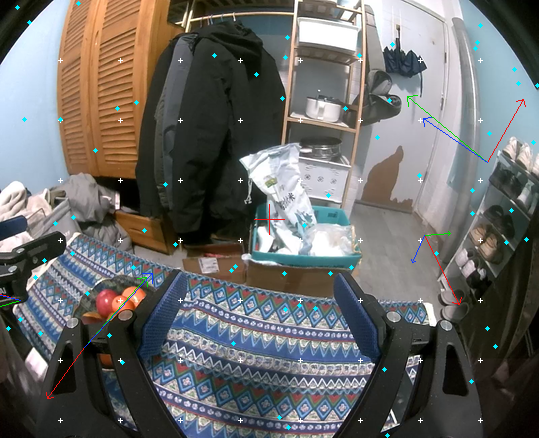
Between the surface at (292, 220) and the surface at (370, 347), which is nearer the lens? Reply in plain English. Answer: When the surface at (370, 347) and the surface at (292, 220) are compared by distance to the camera, the closer is the surface at (370, 347).
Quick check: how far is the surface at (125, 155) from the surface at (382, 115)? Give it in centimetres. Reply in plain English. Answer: Taking depth into account, the surface at (125, 155) and the surface at (382, 115) are 109.1 cm apart.
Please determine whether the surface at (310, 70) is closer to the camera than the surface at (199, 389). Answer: no
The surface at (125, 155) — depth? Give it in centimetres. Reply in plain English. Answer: The surface at (125, 155) sits 72.7 cm from the camera.
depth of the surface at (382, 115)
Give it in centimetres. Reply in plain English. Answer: From the lens, the surface at (382, 115) is about 67.6 cm away.
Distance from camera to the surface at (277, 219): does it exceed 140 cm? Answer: no
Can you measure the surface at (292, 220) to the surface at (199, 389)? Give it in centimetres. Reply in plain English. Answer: The direct distance between the surface at (292, 220) and the surface at (199, 389) works out to 52.5 cm.
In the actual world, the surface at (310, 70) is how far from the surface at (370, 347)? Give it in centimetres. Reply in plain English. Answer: distance from the surface at (310, 70) to the surface at (370, 347) is roughly 110.9 cm
